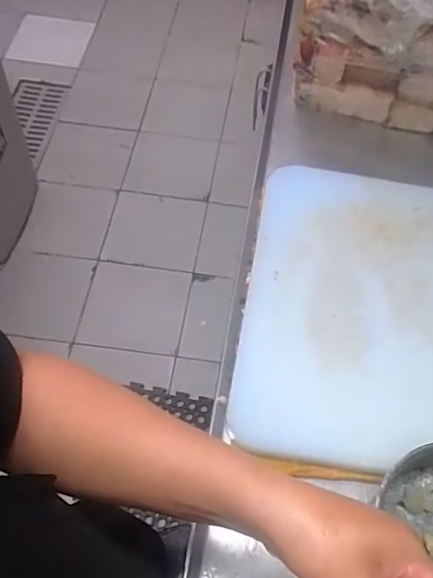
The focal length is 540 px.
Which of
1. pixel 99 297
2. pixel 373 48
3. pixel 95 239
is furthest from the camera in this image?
pixel 95 239

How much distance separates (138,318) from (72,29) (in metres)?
1.536

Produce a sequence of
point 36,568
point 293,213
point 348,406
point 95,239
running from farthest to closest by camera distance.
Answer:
point 95,239 → point 293,213 → point 348,406 → point 36,568

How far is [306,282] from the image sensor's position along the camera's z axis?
624mm

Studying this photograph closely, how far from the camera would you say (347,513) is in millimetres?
297

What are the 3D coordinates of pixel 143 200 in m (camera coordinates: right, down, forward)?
(-0.242, -0.281, 1.925)

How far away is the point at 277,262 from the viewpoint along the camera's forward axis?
644mm

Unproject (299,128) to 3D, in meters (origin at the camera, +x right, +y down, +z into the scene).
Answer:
(0.128, -0.232, 0.856)

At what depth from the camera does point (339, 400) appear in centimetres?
55.2

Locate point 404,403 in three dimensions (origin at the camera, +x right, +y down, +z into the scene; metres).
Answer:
(0.197, 0.121, 0.541)

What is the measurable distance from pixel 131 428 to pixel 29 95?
84.75 inches

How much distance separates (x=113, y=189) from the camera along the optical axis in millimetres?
1928

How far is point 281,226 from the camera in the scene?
26.28 inches

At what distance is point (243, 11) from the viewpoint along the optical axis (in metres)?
2.469

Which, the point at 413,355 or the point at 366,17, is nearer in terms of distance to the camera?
the point at 413,355

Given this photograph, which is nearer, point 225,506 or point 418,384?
point 225,506

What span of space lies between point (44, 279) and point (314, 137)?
3.793 ft

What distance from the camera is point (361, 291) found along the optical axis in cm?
61.9

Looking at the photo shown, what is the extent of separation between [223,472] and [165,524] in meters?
0.206

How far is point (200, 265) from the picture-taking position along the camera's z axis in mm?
1764

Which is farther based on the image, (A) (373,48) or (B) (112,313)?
(B) (112,313)

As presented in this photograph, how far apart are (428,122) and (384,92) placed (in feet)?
0.266

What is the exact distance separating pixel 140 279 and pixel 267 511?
4.806ft
